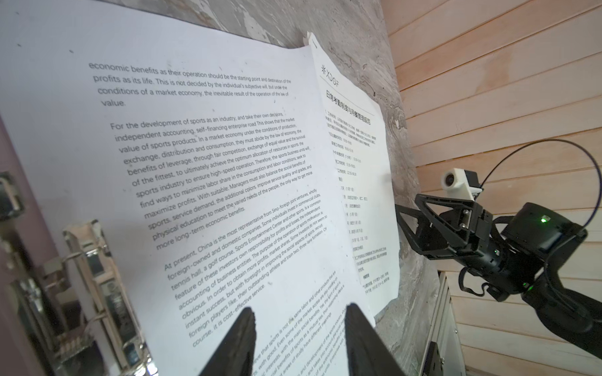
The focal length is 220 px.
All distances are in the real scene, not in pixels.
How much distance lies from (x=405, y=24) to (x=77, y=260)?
2.218 feet

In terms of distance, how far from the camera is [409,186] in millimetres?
475

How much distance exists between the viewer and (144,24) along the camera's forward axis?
12.6 centimetres

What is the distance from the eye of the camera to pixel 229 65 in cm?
16.4

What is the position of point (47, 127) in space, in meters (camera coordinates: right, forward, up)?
(-0.105, 0.092, 0.024)

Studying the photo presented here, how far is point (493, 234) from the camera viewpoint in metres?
0.334

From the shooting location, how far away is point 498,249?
12.85 inches

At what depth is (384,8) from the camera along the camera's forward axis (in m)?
0.546

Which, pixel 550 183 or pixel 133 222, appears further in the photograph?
pixel 550 183

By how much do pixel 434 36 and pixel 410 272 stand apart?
48.3 cm

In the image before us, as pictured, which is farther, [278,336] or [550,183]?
[550,183]

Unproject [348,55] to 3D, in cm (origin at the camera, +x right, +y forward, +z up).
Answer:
(7.1, 33.3, 18.3)

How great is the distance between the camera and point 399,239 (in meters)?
0.386

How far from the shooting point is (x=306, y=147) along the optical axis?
0.716ft

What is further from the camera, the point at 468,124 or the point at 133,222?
the point at 468,124

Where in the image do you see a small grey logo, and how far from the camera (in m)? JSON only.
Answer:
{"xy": [329, 76], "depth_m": 0.279}

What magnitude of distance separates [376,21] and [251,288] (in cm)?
51.6
